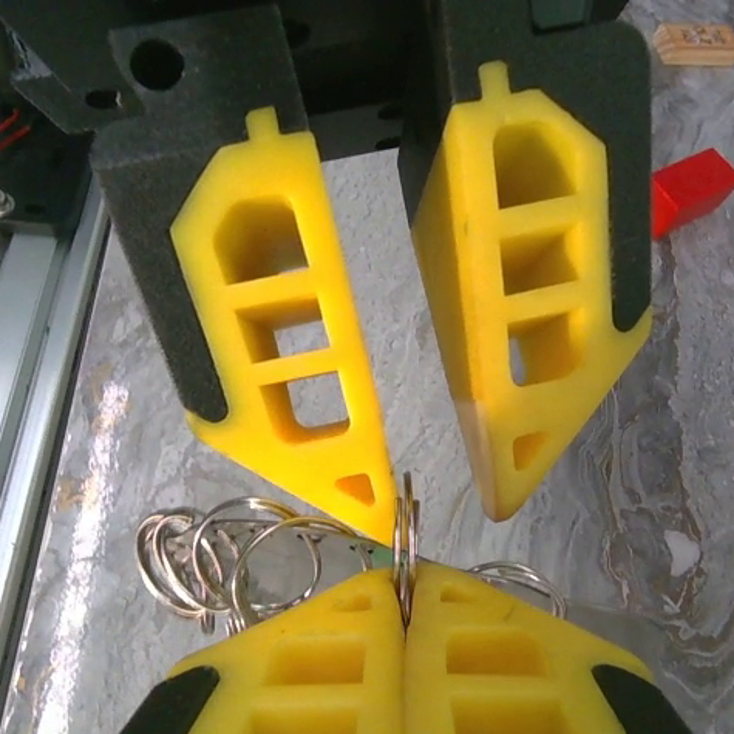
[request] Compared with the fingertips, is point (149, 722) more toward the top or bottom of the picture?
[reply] bottom
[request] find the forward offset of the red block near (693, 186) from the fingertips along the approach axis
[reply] 30.3 centimetres
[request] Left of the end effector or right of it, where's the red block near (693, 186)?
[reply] right
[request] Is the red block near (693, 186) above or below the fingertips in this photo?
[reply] above
